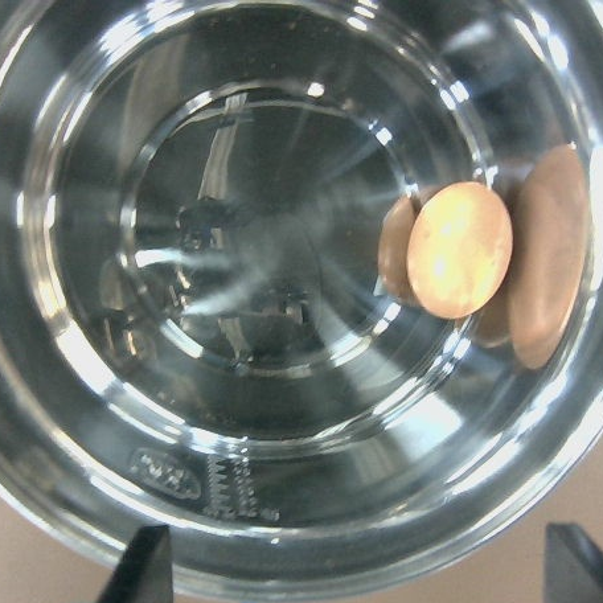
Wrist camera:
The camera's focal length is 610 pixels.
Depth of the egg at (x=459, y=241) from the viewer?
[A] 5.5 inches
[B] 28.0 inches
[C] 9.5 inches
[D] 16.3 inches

[C] 9.5 inches

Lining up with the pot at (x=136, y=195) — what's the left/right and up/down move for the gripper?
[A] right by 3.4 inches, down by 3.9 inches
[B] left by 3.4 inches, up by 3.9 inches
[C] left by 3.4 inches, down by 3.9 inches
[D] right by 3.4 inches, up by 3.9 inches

[B] left by 3.4 inches, up by 3.9 inches

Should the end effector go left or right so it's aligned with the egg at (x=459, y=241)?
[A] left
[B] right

[B] right

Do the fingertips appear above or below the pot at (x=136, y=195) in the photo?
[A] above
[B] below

[B] below

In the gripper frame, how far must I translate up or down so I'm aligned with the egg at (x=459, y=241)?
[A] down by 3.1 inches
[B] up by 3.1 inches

[B] up by 3.1 inches

